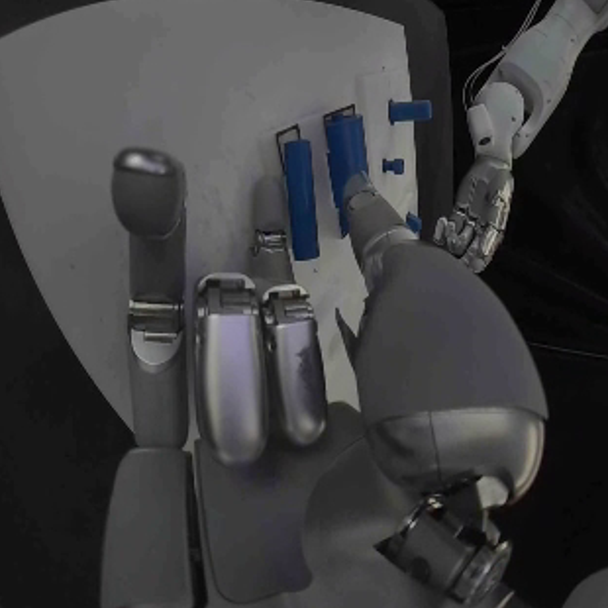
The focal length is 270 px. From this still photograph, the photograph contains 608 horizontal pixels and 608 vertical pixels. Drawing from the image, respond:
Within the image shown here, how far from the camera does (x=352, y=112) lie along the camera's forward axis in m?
0.15

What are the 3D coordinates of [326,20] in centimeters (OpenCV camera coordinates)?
(1.3, -16.1, 14.3)

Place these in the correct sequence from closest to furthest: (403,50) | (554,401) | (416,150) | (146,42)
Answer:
1. (146,42)
2. (403,50)
3. (416,150)
4. (554,401)

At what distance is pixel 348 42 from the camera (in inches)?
6.47

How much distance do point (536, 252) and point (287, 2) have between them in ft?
2.84

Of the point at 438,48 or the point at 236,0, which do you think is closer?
the point at 236,0

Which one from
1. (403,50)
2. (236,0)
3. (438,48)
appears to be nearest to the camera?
(236,0)

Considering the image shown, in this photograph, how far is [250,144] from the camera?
12.3cm

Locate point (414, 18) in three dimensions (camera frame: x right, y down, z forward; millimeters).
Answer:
(162, -338, 273)

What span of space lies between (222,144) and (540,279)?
893 millimetres

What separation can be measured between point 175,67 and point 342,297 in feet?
0.58

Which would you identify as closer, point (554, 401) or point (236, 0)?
point (236, 0)

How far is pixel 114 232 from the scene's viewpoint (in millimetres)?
84

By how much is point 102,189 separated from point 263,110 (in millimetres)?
87

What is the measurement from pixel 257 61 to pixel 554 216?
909 mm

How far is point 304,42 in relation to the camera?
13.3cm

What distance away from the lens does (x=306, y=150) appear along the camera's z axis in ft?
0.41

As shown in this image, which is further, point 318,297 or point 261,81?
point 318,297

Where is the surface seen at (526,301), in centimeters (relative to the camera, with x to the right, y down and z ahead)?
(67.2, 1.8, 62.7)

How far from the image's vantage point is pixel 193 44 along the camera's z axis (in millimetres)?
87

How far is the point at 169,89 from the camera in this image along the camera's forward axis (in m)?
0.09

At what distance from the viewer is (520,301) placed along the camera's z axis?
64.0 centimetres
